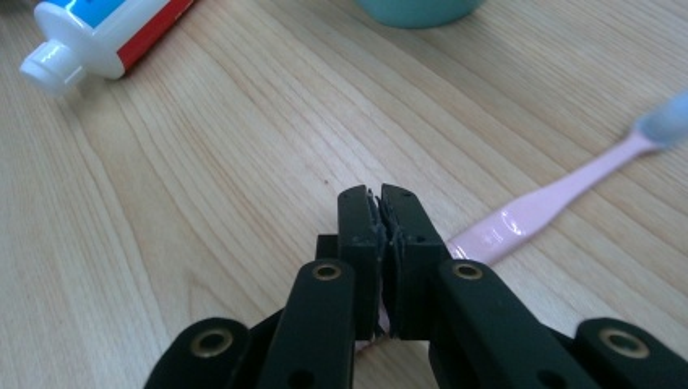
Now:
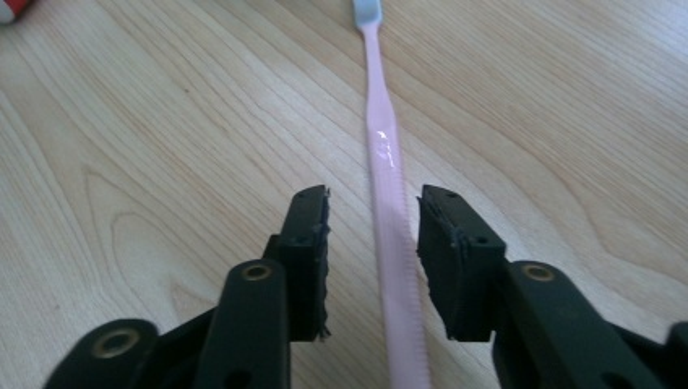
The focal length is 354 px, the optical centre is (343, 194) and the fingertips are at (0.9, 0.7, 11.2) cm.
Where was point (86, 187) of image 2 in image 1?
[189, 302]
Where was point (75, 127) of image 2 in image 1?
[180, 215]
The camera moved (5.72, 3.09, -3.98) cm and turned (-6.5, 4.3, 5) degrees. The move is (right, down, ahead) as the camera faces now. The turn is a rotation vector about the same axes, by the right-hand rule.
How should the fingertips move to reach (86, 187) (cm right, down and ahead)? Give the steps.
Same point in image 1: (189, 302)
Lens distortion: small
Corrected for the turn = (189, 302) rotated by (6.5, -4.3, -5) degrees = (170, 276)
Shift in y = 276 - 187 = 89 px
Pixels from centre = 276 - 194 = 82 px
Depth = (focal length * move down - pixels from centre * move ahead) / shift = (354 * 3.09 - 82 * (-3.98)) / 89 = (1093.86 - (-326.36)) / 89 = 1420.22 / 89 = 16.0 cm
Right of the camera = (x - centre x) * depth / focal length = (86 - 343) * 16.0 / 354 = -11.6 cm
Down from the camera = (y - centre y) * depth / focal length = (187 - 194) * 16.0 / 354 = -0.3 cm
From the fingertips = (right, down, depth) - fingertips = (-11.6, -0.3, 16.0) - (0.9, 0.7, 11.2) = (-12.5, -1.0, 4.8) cm
Between the fingers? no
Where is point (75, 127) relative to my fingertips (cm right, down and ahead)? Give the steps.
Same point in image 1: (180, 215)
Lens distortion: small
Corrected for the turn = (180, 215) rotated by (6.5, -4.3, -5) degrees = (148, 191)
Shift in x = 148 - 75 = 73 px
Pixels from centre = 148 - 343 = -195 px
Depth = (focal length * move right - pixels from centre * move ahead) / shift = (354 * 5.72 - (-195) * (-3.98)) / 73 = (2024.88 - 776.1) / 73 = 1248.78 / 73 = 17.1 cm
Right of the camera ≈ -13.1 cm
Down from the camera ≈ -3.3 cm
From the fingertips = (right, down, depth) - fingertips = (-13.1, -3.3, 17.1) - (0.9, 0.7, 11.2) = (-14.0, -4.0, 5.9) cm
Between the fingers? no
